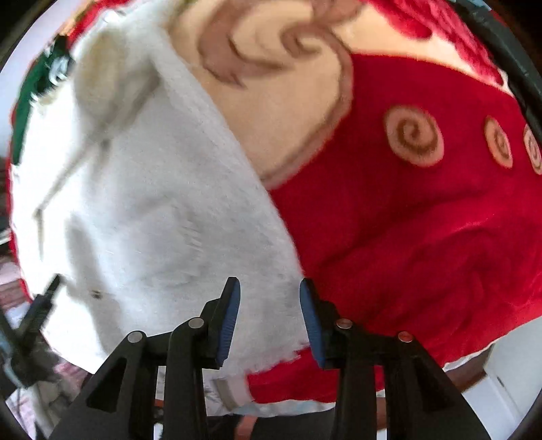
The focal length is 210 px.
Where in the image do you see a plush red blanket, and how far from the camera (in millimetres)? Format: JSON
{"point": [407, 237], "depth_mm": 140}

At what distance from the camera does the surface at x=366, y=124 appear in millimetres? Format: JSON
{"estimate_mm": 142}

